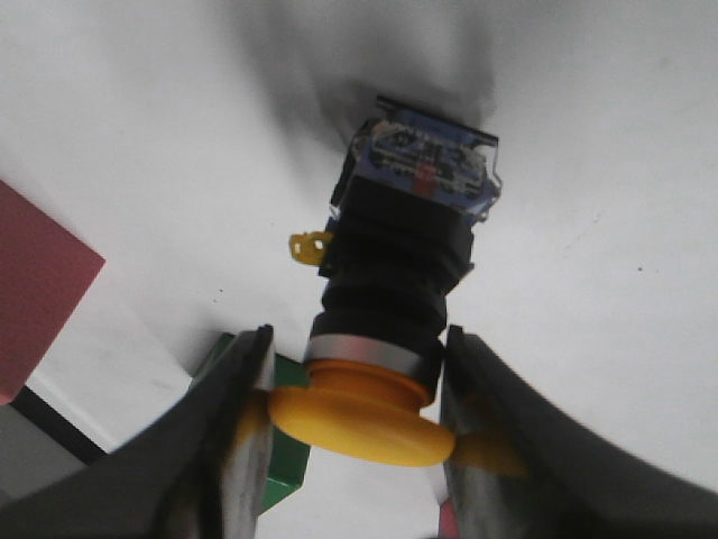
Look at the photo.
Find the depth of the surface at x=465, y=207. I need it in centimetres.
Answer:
11.9 cm
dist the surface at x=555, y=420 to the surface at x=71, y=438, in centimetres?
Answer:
31.7 cm
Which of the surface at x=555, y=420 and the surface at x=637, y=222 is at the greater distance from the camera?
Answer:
The surface at x=637, y=222
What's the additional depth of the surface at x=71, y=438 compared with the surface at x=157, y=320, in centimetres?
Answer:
9.7 cm
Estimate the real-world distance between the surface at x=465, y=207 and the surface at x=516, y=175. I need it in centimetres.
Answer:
3.1 cm
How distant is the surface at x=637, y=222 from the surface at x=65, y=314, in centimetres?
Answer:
17.4 cm
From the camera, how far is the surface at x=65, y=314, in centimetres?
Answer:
18.0 cm
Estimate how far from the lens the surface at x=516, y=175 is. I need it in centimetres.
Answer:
14.3 cm
